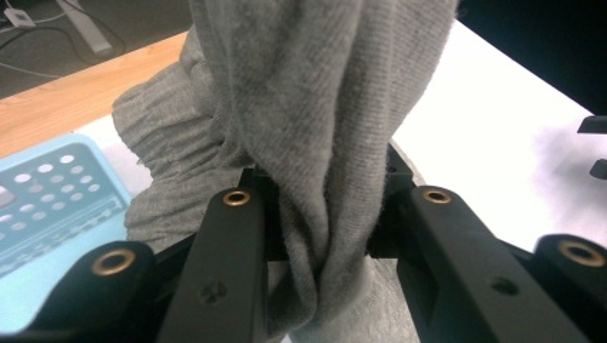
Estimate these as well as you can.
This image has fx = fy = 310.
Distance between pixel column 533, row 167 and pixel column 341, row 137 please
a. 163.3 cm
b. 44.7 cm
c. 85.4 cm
b
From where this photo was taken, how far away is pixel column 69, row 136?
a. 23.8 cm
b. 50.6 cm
a
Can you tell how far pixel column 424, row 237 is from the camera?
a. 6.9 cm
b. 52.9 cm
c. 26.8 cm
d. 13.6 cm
a
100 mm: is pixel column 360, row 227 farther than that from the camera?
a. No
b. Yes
a
